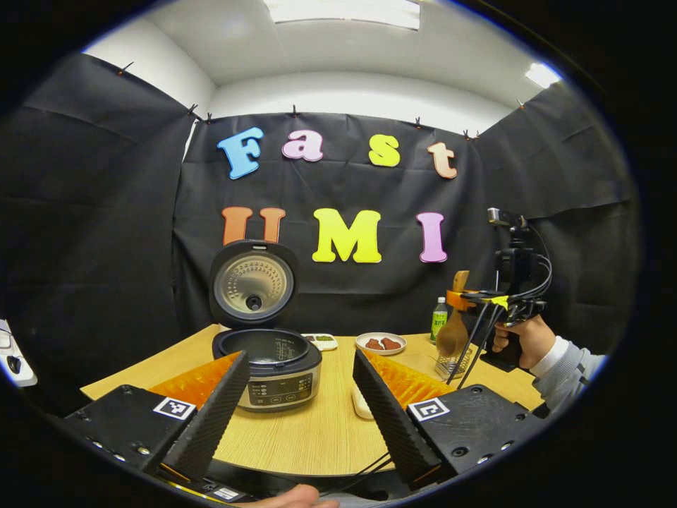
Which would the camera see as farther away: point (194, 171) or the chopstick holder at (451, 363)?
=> point (194, 171)
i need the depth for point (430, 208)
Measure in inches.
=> 45.4 inches
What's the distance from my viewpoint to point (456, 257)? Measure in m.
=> 1.135 metres
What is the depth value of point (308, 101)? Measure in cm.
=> 123.4 centimetres
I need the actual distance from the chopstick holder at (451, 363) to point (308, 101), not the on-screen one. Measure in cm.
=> 179.5 centimetres
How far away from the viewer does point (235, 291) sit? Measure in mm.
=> 531 millimetres
